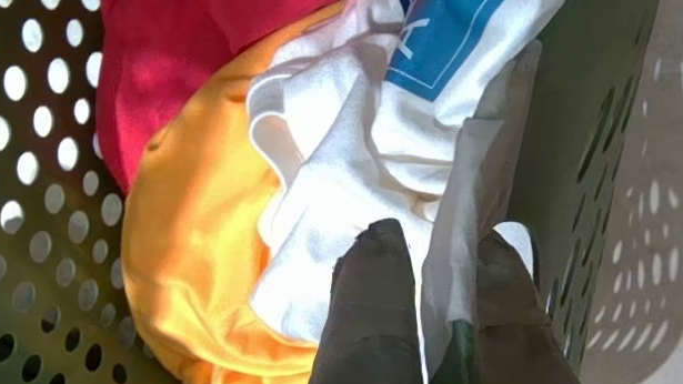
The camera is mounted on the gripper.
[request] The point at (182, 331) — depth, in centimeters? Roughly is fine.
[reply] 39
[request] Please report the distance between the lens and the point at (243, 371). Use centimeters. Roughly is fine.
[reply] 39
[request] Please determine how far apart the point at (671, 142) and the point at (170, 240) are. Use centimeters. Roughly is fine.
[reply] 27
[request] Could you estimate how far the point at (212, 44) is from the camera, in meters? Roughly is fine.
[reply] 0.37
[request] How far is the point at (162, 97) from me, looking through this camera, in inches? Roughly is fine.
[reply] 15
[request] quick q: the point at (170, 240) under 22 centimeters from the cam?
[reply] no
